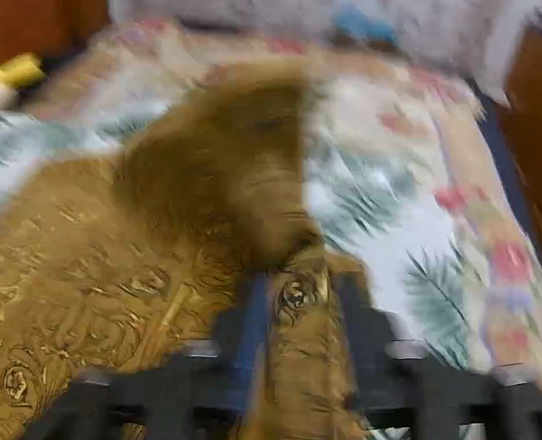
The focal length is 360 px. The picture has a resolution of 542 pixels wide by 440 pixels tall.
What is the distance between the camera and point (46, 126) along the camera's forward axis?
1.186 feet

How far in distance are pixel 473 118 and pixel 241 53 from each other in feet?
2.698

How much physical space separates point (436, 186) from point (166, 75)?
0.843 meters

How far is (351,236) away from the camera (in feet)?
0.922

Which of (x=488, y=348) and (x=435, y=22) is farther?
(x=435, y=22)

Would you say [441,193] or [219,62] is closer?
[441,193]

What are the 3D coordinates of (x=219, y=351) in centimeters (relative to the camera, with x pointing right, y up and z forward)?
(-1.2, -3.1, 7.9)

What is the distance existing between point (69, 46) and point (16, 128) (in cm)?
102.6

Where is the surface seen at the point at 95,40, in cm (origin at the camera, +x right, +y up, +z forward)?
(-68.3, 65.9, 111.5)

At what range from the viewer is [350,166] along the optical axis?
0.719 m

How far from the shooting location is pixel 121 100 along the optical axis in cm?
89.4

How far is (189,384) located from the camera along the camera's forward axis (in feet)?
0.225

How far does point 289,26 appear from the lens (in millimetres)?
1787

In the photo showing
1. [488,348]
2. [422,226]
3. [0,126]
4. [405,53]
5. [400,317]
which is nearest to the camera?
[400,317]

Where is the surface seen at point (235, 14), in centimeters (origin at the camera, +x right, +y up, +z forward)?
(-22.1, 115.9, 179.3)

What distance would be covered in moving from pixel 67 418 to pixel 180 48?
4.316 ft

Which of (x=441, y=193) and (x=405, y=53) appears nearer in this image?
(x=441, y=193)

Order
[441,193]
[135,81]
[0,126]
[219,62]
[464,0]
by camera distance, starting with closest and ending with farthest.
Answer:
1. [0,126]
2. [441,193]
3. [135,81]
4. [219,62]
5. [464,0]

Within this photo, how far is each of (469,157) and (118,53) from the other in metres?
1.174

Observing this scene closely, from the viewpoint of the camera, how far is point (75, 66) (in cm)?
95.6

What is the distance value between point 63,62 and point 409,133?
1105mm

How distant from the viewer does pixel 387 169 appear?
76.5 centimetres

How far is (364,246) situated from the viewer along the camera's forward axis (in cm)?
27.5
